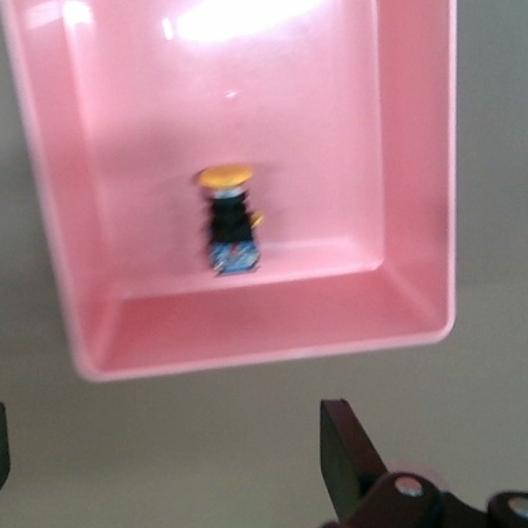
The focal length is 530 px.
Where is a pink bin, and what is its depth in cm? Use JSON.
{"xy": [194, 29], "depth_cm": 37.9}
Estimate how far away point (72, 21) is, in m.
0.377
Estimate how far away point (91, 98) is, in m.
0.393
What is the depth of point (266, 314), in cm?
39.1
